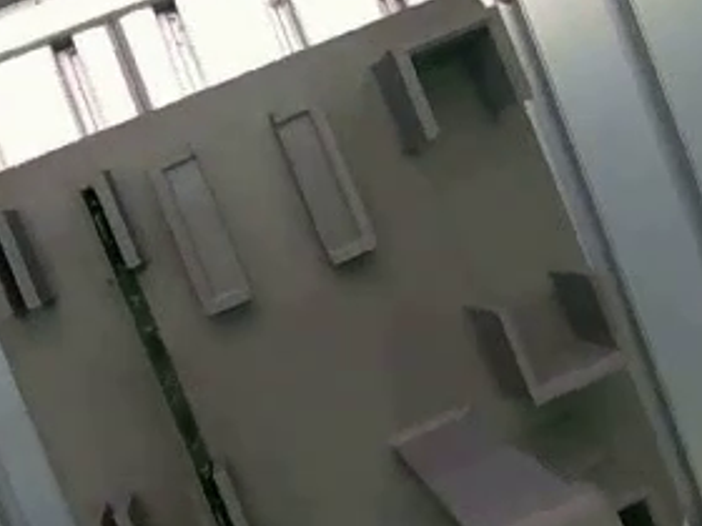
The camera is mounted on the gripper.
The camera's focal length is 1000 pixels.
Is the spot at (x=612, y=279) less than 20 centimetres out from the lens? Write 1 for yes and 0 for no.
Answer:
0
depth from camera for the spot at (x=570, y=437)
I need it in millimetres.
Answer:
About 373 millimetres
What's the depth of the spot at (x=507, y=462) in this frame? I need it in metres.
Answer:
About 0.288 metres
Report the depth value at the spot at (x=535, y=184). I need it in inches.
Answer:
About 14.5 inches
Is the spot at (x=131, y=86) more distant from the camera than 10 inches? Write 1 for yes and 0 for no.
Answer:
1
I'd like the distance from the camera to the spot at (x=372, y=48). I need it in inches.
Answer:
About 14.1 inches
